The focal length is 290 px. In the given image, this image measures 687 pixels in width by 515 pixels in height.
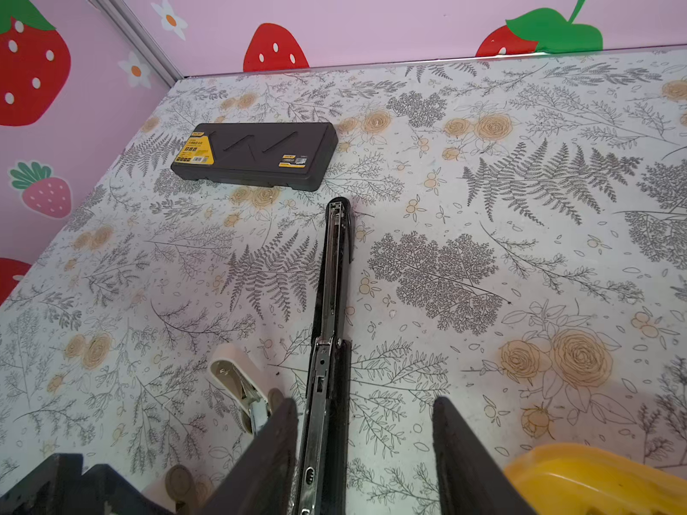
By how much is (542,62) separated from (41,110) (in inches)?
30.50

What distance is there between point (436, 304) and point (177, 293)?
0.30 meters

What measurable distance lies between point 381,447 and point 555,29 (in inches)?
19.16

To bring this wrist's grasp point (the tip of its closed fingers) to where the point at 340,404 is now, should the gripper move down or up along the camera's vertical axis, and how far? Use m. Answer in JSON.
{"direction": "down", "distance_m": 0.063}

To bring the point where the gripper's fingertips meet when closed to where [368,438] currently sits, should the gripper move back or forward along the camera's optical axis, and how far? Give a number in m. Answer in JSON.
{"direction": "forward", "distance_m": 0.135}

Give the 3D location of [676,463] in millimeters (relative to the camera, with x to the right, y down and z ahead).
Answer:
(206, 119, 166)

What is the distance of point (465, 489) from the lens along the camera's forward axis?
0.07 m

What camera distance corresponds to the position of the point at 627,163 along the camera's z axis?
0.820ft

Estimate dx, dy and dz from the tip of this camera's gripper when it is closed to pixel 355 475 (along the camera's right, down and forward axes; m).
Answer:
(0.004, 0.107, 0.128)

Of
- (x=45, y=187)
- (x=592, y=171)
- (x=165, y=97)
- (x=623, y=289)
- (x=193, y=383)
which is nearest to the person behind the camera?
(x=623, y=289)

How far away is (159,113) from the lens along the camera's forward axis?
0.59 meters

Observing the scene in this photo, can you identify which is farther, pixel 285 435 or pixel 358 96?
pixel 358 96

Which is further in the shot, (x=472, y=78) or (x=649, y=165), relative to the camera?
(x=472, y=78)

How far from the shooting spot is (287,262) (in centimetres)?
33.2

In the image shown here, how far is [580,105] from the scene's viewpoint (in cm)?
29.2

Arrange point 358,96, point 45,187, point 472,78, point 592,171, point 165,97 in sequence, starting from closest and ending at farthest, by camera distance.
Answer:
point 592,171 < point 472,78 < point 358,96 < point 45,187 < point 165,97

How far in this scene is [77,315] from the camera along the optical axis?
0.41 meters

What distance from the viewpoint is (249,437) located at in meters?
0.26

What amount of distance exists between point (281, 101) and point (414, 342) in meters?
0.42

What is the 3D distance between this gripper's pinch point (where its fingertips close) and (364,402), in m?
0.16

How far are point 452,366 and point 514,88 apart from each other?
0.32m

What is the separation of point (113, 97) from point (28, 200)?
0.23 metres

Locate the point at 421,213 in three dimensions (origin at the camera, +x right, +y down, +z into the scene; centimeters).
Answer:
(8.4, -4.5, 30.1)

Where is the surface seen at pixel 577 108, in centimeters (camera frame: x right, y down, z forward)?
(25.5, -15.1, 29.1)

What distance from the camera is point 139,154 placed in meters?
0.55

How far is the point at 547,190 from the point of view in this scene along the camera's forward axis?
0.869ft

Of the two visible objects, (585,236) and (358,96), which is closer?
(585,236)
